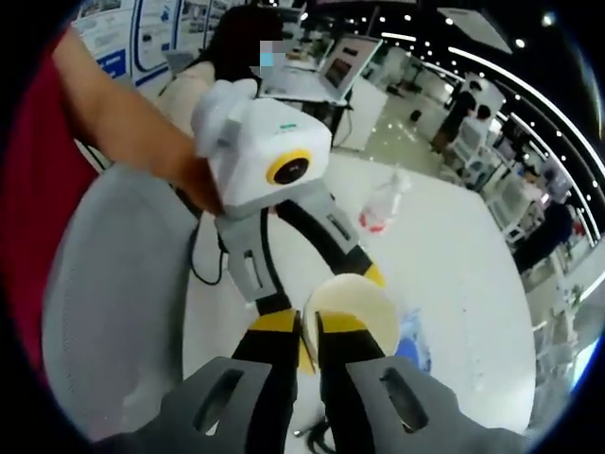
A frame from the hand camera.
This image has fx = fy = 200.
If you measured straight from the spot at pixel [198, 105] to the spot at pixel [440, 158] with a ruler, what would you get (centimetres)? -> Looks like 369.7 centimetres.
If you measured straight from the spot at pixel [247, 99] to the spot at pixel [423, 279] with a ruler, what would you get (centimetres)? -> Looks like 45.1 centimetres.
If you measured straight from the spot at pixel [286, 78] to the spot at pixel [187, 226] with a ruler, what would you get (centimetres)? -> Looks like 59.4 centimetres.
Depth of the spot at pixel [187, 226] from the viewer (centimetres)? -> Maybe 31.9 centimetres.
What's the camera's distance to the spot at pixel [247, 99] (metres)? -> Estimated at 0.099 metres.
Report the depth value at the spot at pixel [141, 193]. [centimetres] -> Roughly 21.2 centimetres.
